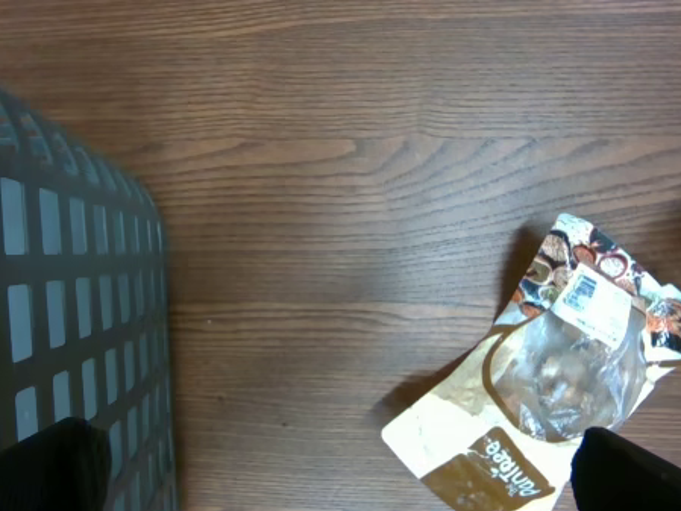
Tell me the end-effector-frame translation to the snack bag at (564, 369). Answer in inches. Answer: 6.3 in to the right, then 5.4 in down, then 8.2 in forward
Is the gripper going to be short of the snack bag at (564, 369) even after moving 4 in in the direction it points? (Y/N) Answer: Y
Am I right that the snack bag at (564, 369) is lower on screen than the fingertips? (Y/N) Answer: N
